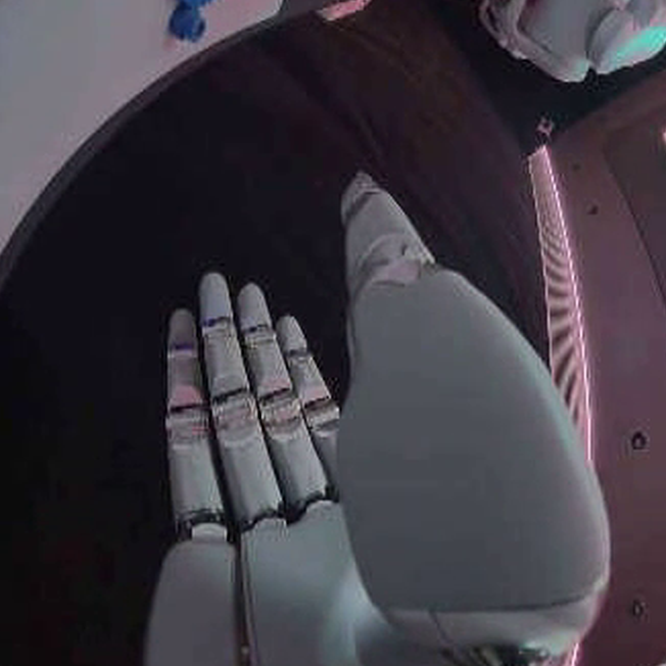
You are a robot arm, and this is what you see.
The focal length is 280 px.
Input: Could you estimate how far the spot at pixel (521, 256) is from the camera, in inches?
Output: 51.7 inches.
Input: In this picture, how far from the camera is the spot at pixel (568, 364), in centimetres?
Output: 114.7 centimetres.
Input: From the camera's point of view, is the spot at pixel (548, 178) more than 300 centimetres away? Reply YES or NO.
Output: NO.
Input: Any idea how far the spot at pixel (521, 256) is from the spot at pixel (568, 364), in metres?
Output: 0.571 metres.
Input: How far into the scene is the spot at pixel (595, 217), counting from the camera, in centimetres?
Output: 130.4 centimetres.
